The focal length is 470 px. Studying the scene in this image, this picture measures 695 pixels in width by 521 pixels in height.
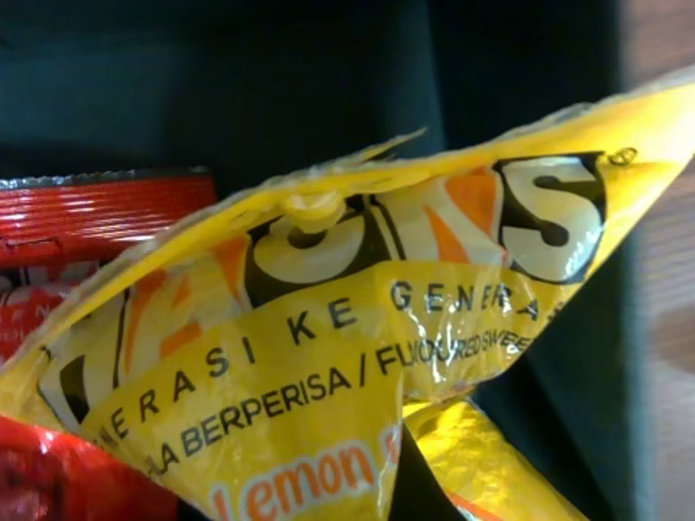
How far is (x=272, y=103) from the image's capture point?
5.54 inches

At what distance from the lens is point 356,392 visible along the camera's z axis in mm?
64

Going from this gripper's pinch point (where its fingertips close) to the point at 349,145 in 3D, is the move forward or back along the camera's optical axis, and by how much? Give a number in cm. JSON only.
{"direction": "forward", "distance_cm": 5.3}

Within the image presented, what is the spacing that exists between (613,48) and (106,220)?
0.555 ft

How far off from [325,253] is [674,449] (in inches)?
8.06

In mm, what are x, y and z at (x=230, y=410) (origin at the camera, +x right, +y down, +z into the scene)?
(-16, 20, 64)

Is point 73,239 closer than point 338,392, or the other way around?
point 338,392

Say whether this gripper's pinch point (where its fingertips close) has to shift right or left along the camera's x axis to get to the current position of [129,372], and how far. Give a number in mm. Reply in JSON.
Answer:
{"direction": "left", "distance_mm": 30}

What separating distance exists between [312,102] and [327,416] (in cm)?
10.6

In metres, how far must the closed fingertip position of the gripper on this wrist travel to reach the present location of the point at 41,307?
0.07

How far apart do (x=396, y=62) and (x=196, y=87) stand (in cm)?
6.1

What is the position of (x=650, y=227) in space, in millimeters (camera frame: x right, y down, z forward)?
(113, -12, 176)

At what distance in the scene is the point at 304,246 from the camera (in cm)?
7.2

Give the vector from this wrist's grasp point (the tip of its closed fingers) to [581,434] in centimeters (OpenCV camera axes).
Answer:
(9.5, 3.5, 9.1)

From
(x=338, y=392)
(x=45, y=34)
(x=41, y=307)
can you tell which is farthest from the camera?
(x=45, y=34)

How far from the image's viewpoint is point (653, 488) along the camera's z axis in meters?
0.20

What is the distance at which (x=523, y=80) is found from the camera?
156 millimetres

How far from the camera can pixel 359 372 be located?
0.212 feet

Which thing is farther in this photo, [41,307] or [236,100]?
[236,100]

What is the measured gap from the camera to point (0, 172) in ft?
0.42

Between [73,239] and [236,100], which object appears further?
[236,100]

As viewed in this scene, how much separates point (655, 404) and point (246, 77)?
198 mm

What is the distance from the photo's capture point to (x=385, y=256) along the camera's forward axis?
70 millimetres

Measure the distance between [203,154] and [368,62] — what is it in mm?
57

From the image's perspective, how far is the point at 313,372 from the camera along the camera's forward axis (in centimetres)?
6.4

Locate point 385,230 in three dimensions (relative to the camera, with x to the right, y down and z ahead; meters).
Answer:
(0.006, -0.005, 0.072)

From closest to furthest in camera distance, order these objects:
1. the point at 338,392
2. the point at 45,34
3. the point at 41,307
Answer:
the point at 338,392 → the point at 41,307 → the point at 45,34
